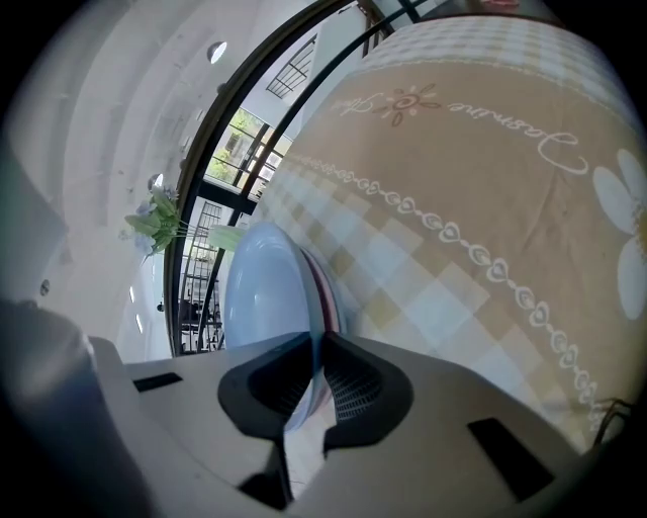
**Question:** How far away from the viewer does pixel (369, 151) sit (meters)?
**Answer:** Around 0.192 m.

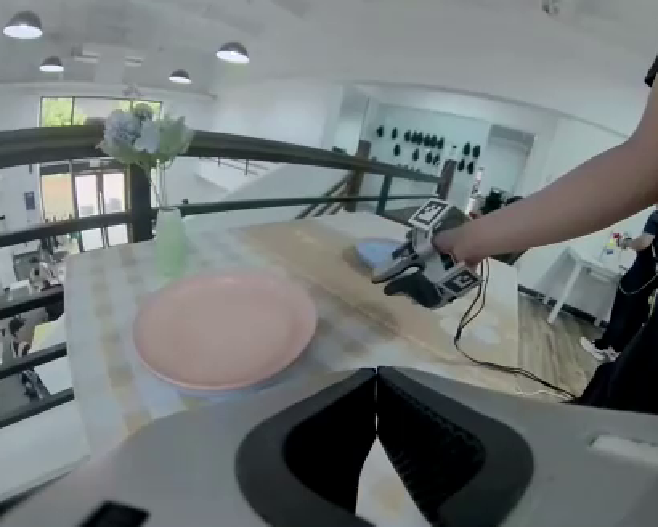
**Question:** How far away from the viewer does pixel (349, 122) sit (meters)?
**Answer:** Around 4.532 m.

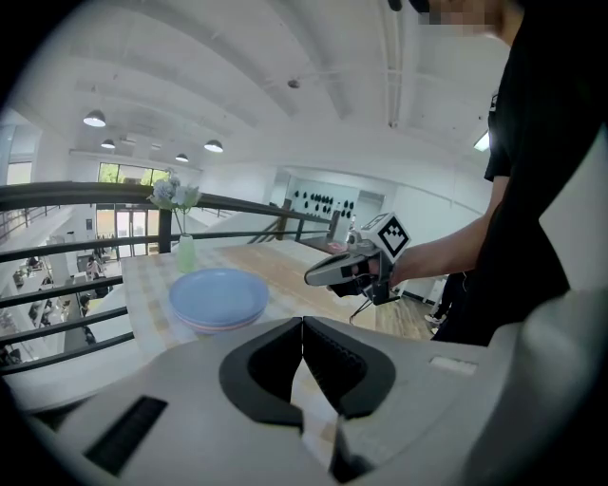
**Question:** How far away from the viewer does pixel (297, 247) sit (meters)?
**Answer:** Around 1.171 m.

